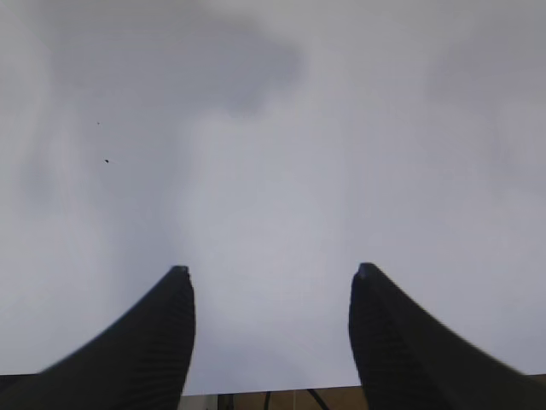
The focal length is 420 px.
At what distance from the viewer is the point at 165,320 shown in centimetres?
9.0

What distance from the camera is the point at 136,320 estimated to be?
0.286ft

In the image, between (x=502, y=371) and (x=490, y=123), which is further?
(x=490, y=123)

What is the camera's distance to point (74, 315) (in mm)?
311

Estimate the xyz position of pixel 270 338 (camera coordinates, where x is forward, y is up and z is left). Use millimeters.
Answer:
(325, -116, 3)

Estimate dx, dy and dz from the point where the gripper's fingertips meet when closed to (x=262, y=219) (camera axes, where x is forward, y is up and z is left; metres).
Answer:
(0.190, 0.003, 0.008)

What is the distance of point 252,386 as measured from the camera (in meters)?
0.33

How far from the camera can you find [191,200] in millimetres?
306

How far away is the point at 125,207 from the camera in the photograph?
0.30 meters

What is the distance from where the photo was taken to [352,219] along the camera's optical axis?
12.46 inches

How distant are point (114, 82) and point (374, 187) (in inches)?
7.89

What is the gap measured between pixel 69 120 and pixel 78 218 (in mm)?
69

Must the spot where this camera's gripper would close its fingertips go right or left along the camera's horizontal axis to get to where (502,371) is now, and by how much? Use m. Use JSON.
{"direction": "right", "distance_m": 0.038}

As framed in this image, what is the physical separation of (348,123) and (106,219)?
189mm

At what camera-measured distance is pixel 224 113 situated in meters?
0.30

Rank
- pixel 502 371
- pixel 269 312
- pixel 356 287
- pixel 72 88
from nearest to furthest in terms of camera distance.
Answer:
pixel 502 371 → pixel 356 287 → pixel 72 88 → pixel 269 312

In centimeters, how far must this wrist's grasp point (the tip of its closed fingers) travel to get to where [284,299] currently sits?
20.9

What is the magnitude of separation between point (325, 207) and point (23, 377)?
260 mm

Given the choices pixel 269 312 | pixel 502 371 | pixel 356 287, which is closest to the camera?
pixel 502 371

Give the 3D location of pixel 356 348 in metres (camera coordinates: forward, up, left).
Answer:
(0.113, -0.043, -0.022)

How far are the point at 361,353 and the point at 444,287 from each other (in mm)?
249

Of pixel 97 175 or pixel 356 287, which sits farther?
pixel 97 175

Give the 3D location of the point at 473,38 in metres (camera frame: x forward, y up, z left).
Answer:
(0.304, 0.109, -0.143)

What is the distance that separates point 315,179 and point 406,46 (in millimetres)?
115

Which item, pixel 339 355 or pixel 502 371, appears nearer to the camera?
pixel 502 371

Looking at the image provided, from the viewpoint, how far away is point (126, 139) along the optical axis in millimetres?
296

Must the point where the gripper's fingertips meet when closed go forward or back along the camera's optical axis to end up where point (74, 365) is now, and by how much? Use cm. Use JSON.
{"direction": "back", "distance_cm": 4.9}
